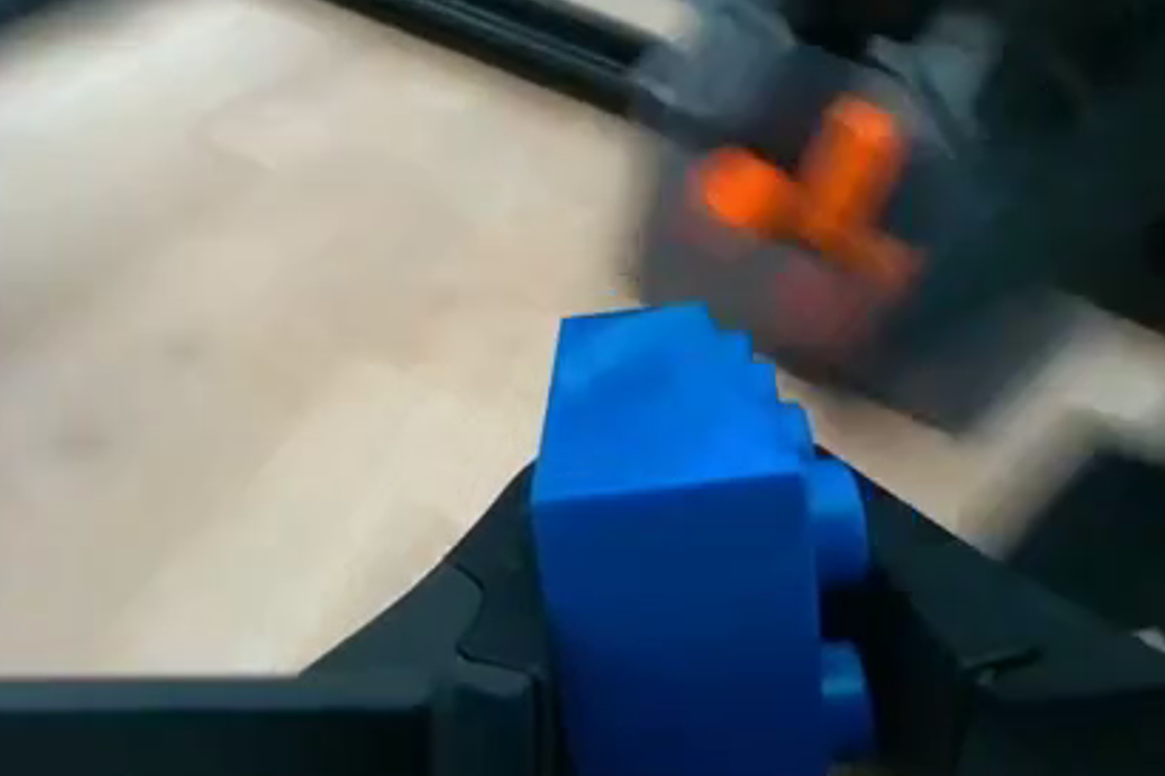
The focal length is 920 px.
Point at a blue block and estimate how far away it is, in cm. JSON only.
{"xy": [677, 564], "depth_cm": 6.8}
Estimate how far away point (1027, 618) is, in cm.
6.5
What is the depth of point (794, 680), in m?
0.07
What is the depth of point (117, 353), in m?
0.33
